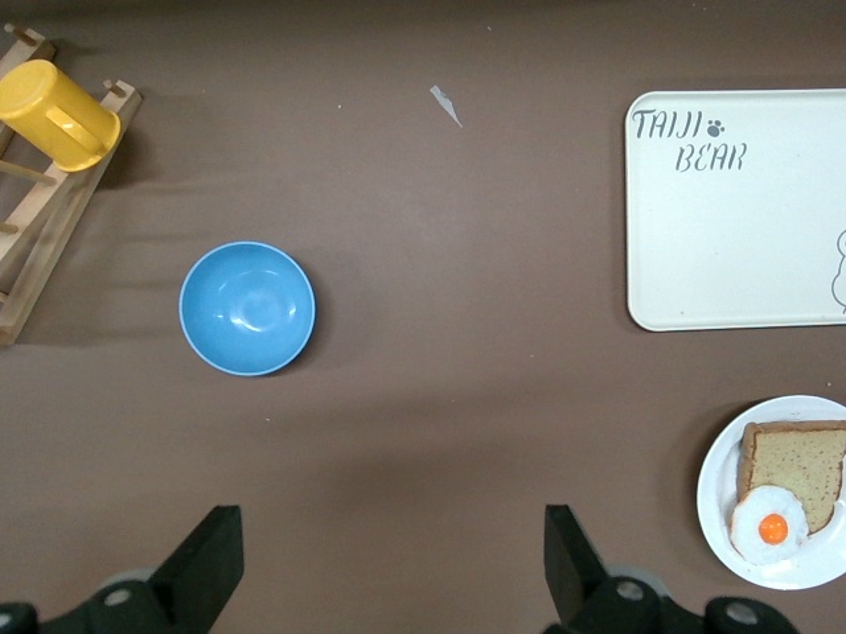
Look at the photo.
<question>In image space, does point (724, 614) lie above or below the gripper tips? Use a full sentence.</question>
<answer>In the image, point (724, 614) is below the gripper tips.</answer>
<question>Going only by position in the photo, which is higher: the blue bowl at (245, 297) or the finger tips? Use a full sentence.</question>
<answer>In the photo, the blue bowl at (245, 297) appears higher than the finger tips.</answer>
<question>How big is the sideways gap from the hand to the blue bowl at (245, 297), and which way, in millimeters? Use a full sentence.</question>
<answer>The off-center distance of the blue bowl at (245, 297) from the gripper centerline is 184 millimeters left.</answer>
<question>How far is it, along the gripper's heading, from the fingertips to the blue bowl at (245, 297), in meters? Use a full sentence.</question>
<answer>Only counting the approach direction, the blue bowl at (245, 297) is forward of the fingertip plane by 0.386 meters.</answer>
